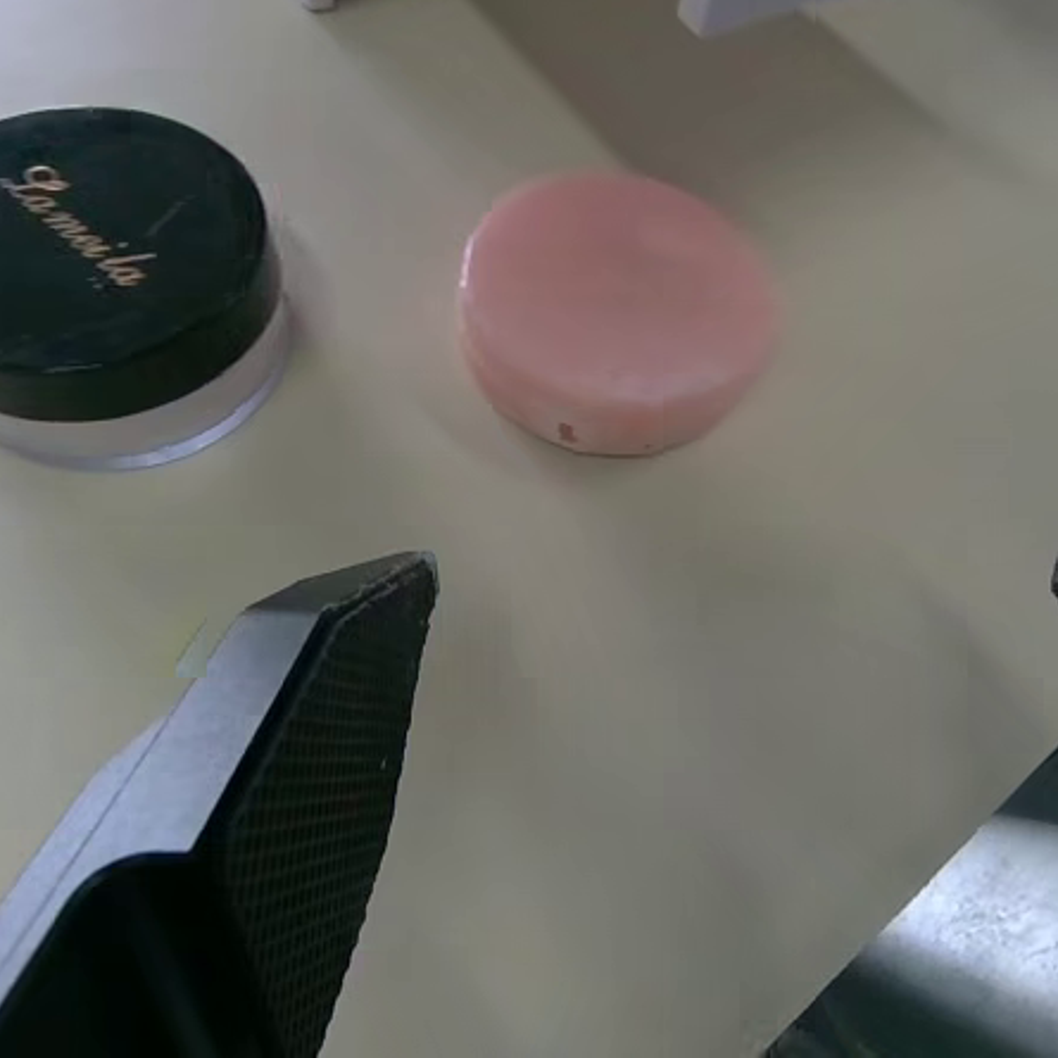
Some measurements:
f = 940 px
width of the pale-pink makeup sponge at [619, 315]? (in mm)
55
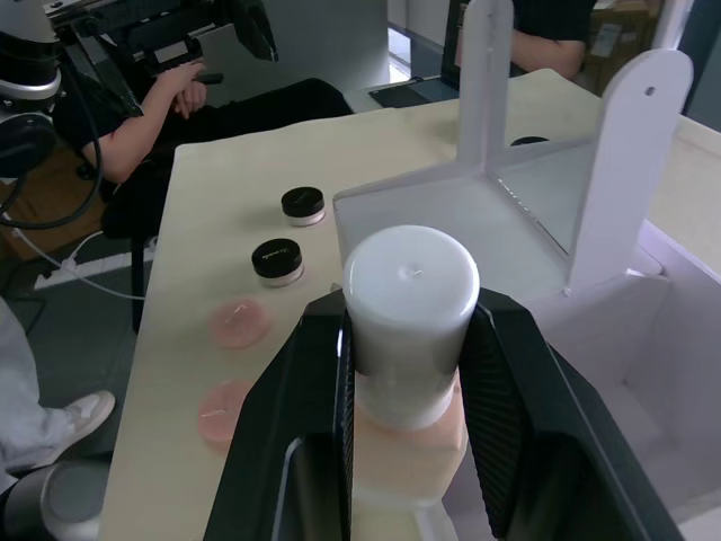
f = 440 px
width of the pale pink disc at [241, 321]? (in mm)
52
